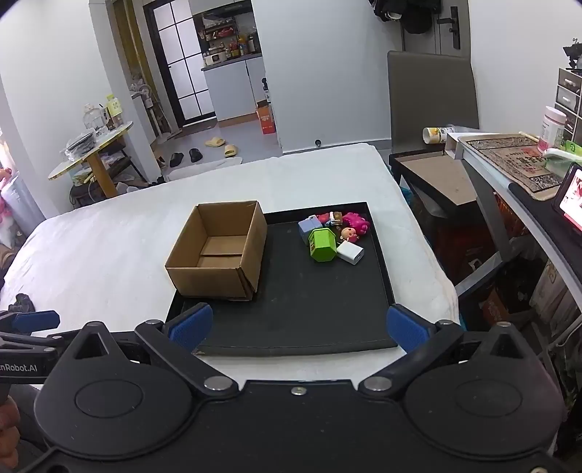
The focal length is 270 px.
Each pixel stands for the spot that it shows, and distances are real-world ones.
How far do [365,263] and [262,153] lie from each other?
185.9 centimetres

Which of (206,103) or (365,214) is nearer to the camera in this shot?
(365,214)

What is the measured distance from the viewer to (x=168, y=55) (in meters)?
2.680

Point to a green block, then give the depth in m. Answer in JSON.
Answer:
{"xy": [322, 246], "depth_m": 0.535}

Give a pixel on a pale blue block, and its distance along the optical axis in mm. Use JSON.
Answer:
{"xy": [308, 226], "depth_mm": 591}

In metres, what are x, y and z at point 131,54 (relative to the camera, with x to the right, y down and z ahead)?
(-2.204, -2.438, 2.415)

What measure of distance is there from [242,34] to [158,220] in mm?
2992

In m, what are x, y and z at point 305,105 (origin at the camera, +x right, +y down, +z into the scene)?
(0.040, -0.953, 1.749)

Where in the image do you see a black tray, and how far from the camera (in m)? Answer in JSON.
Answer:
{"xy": [321, 302], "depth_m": 0.492}

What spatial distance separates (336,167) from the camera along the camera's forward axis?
84.8cm

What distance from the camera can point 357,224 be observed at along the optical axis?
23.11 inches

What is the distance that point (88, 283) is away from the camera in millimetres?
644

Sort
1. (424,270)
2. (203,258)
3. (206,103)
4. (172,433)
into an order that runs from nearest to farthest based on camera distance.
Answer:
(172,433)
(424,270)
(203,258)
(206,103)

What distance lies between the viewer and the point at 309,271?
55.1 centimetres

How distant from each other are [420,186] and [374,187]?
0.141 m

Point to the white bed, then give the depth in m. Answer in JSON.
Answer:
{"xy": [110, 237], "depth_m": 0.808}

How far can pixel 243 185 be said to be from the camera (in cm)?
87.3

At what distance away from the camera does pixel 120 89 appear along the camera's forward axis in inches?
61.65

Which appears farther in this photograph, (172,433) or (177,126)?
(177,126)

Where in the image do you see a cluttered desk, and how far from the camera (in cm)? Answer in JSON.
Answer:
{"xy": [510, 161], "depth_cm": 33.6}

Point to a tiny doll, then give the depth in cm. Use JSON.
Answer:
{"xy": [350, 233], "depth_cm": 57.4}

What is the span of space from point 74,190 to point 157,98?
2154mm

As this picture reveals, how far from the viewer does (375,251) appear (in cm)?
56.1
